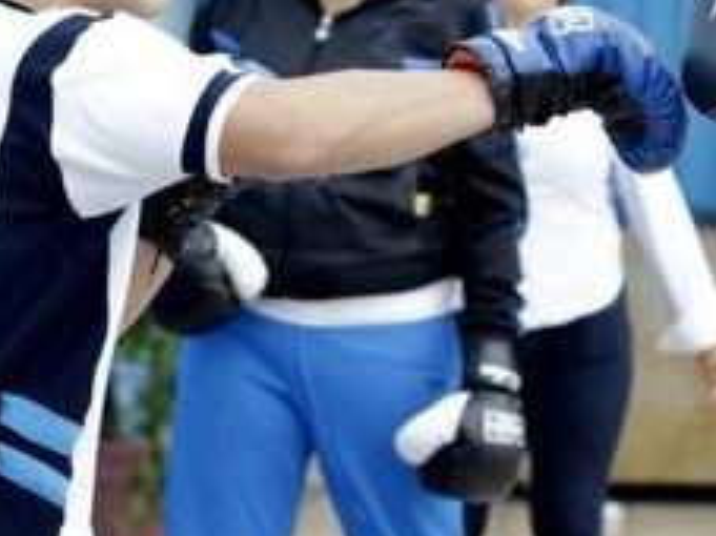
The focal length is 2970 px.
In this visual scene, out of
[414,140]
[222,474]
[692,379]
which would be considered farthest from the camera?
[692,379]

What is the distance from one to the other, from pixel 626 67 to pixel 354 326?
186cm

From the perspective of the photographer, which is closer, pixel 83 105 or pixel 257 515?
pixel 83 105

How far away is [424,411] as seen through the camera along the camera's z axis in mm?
4912

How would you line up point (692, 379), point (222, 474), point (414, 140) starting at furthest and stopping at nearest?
point (692, 379) → point (222, 474) → point (414, 140)

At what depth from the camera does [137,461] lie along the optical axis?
664cm

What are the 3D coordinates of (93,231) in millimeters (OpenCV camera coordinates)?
(-282, -39, 3192)

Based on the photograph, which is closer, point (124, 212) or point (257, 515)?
point (124, 212)

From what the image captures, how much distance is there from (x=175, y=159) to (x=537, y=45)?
40cm

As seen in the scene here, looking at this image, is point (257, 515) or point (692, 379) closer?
point (257, 515)

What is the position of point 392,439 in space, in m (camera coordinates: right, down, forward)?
(0.06, 0.28, 4.90)

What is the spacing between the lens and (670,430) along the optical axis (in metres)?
8.95

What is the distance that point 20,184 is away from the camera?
3.14 meters

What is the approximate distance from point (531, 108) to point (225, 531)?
1962mm

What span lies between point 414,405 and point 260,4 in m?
0.76

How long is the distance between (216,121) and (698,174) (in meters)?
7.05

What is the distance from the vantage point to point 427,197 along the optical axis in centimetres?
500

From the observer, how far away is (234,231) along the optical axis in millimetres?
4930

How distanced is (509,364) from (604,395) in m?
0.71

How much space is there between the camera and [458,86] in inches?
122

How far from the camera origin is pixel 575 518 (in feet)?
18.4

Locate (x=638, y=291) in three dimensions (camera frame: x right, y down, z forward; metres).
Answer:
(0.85, 0.07, 9.02)

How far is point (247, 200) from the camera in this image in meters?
4.96
